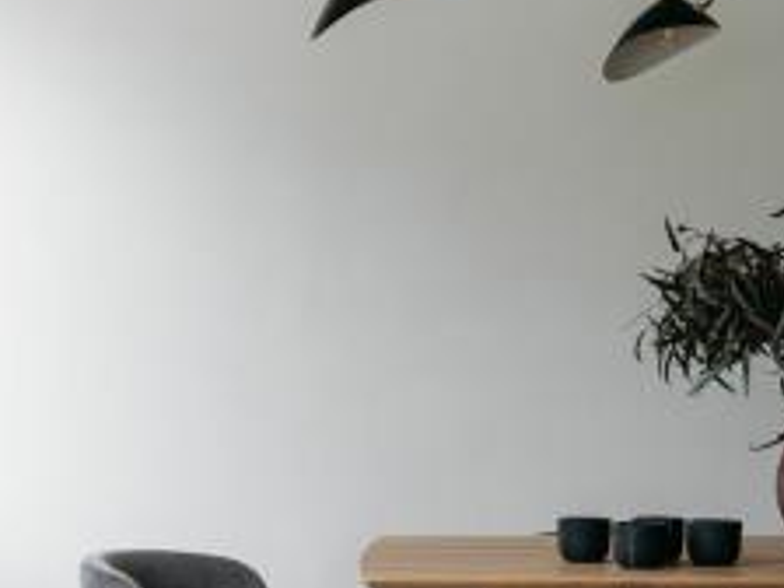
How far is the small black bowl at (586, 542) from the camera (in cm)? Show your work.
Edge pixels: (556, 539), (610, 539)
True span ≈ 9.4 cm
Span in the image = 610 - 556 = 54 px
Focal length ≈ 2190 px
Distance = focal length * true span / span in the image = 2190 * 9.4 / 54 = 381.2 cm
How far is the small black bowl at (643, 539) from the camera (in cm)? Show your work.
Edge pixels: (612, 543), (683, 543)
True span ≈ 11.8 cm
Span in the image = 683 - 612 = 71 px
Distance = focal length * true span / span in the image = 2190 * 11.8 / 71 = 364.0 cm
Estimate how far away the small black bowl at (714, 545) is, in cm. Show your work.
Edge pixels: (684, 542), (742, 542)
True span ≈ 9.8 cm
Span in the image = 742 - 684 = 58 px
Distance = focal length * true span / span in the image = 2190 * 9.8 / 58 = 370.0 cm
